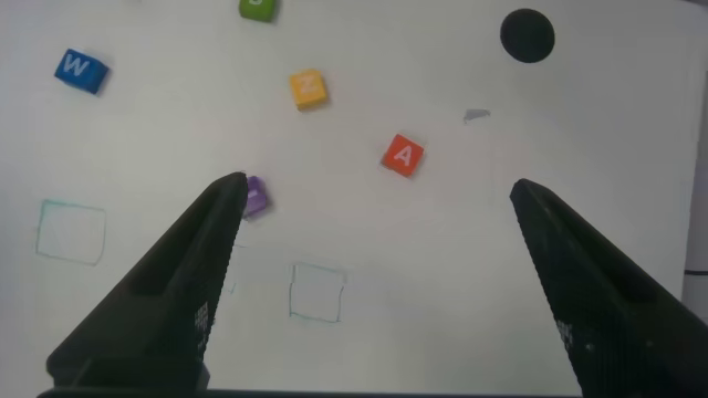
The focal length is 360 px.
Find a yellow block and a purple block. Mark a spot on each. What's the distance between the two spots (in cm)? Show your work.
Yellow block: at (308, 88), depth ~ 33.3 cm
Purple block: at (257, 203), depth ~ 32.1 cm
Offset in the image plane ~ 11.5 cm
Depth offset = 33.3 - 32.1 = 1.2 cm
Straight-line distance = sqrt(offset in the image plane**2 + depth offset**2) = sqrt(11.5**2 + 1.2**2) = 11.6 cm
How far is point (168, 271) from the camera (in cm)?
8.1
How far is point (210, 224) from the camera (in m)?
0.096
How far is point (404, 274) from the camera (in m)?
0.342
